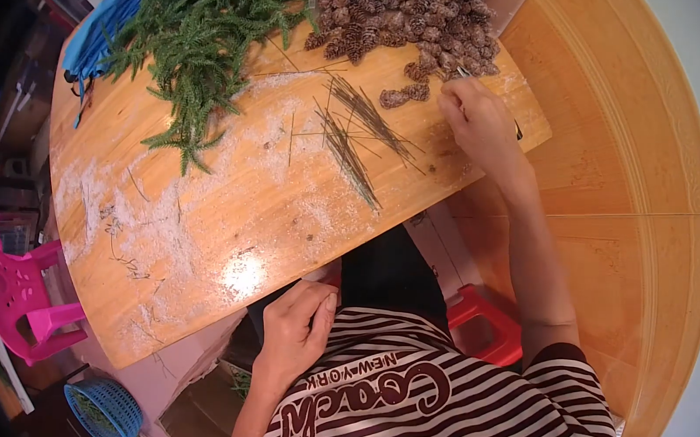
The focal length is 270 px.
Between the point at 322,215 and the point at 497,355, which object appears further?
the point at 497,355

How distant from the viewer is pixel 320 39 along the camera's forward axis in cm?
29.5

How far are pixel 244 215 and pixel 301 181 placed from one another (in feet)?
0.261

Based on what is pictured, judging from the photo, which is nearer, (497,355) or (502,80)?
(502,80)

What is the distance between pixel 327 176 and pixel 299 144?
5.2cm

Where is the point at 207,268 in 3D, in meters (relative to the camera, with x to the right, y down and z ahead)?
(-0.181, 0.062, 0.301)

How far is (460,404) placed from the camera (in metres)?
0.190

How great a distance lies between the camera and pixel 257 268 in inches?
12.02

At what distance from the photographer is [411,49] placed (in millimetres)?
322

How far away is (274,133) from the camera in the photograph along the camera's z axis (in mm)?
305

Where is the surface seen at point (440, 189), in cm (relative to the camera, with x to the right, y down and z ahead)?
(11.3, -3.7, 32.2)

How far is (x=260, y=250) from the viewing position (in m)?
0.305

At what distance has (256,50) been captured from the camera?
0.994 ft

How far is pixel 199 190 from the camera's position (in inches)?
11.69

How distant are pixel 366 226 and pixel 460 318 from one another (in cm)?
76.3

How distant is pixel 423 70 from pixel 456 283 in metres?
0.966

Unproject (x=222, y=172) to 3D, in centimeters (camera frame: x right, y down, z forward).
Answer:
(-15.8, -5.7, 30.1)

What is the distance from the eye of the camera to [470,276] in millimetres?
1083

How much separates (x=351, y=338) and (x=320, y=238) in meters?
0.158

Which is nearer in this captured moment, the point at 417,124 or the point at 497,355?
the point at 417,124

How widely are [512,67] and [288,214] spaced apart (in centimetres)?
42.1
